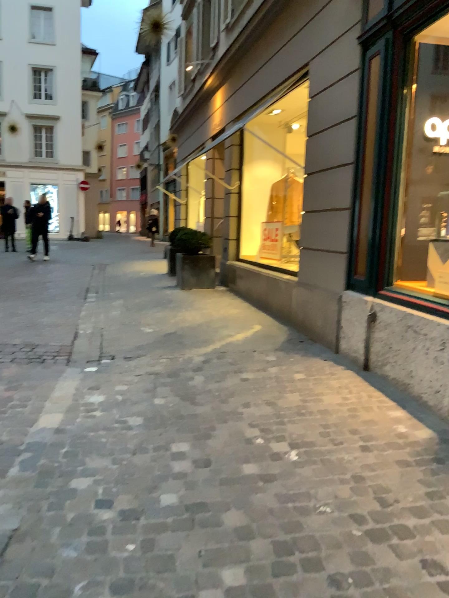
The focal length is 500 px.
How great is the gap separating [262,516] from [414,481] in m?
0.81

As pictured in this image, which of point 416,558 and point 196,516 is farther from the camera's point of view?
point 196,516

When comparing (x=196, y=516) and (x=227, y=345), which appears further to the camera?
(x=227, y=345)

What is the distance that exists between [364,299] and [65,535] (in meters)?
3.01

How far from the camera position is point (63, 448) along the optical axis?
8.82ft

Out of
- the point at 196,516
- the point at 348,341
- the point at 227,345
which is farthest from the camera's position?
the point at 227,345

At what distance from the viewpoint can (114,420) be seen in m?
3.09

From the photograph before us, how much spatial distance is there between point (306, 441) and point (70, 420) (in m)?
1.43

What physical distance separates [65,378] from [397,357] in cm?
254

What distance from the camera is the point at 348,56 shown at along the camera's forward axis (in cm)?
468

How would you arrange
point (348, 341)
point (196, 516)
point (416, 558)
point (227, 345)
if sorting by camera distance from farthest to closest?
1. point (227, 345)
2. point (348, 341)
3. point (196, 516)
4. point (416, 558)

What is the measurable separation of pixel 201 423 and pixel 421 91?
3045 millimetres

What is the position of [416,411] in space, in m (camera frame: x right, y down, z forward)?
(1.26, 0.78, 3.26)

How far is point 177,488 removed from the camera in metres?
2.34

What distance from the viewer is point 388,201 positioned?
162 inches

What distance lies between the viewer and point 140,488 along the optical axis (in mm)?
2328

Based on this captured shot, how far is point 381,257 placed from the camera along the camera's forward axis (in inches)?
165

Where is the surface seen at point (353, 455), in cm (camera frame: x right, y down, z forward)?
(70, 88, 267)

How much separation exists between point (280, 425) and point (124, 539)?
135cm

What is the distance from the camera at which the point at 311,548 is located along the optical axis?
75.6 inches

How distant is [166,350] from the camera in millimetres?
4648

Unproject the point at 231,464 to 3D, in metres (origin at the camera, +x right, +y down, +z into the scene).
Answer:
(0.04, 0.89, 2.57)
